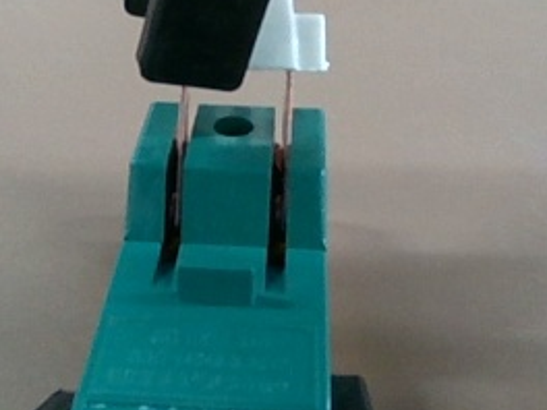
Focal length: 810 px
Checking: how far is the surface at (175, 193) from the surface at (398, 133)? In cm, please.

about 11.8 centimeters

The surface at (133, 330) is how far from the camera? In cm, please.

about 14.5 centimeters

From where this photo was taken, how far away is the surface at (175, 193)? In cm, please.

about 16.5 centimeters

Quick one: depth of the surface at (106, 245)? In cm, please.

about 21.2 centimeters

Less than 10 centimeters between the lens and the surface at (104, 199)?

nope

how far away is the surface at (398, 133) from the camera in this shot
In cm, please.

about 26.4 centimeters

